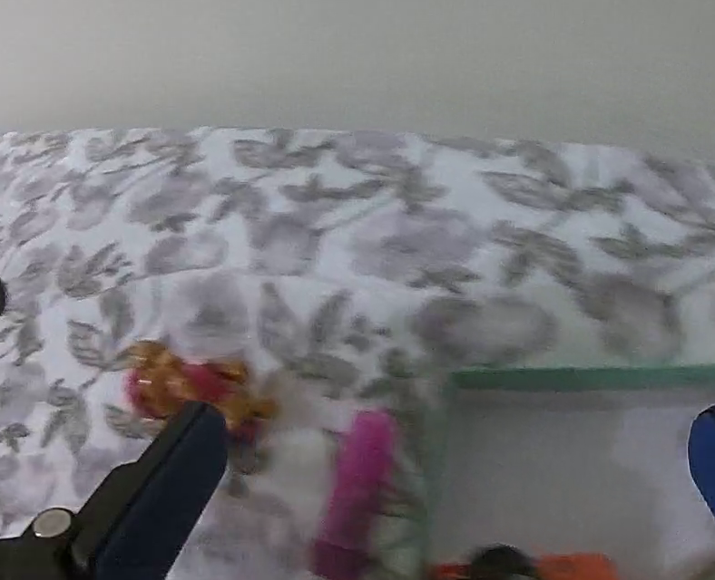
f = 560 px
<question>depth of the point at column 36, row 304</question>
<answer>15 in</answer>
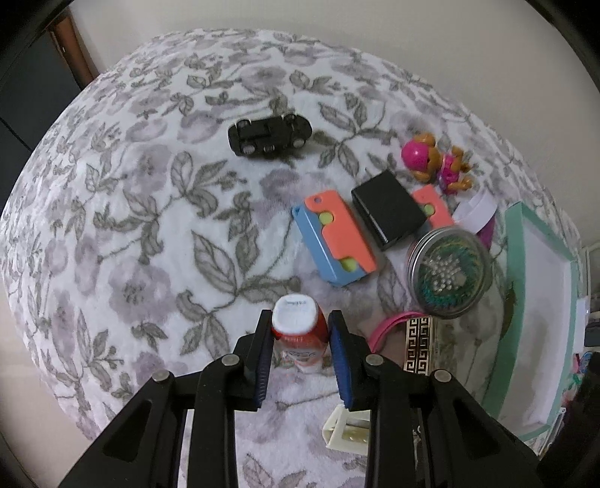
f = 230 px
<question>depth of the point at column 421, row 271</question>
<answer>6 in</answer>
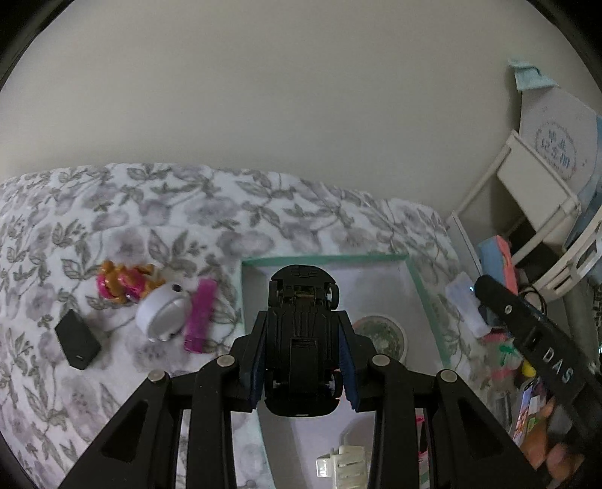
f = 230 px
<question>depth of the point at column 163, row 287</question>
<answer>7 in</answer>
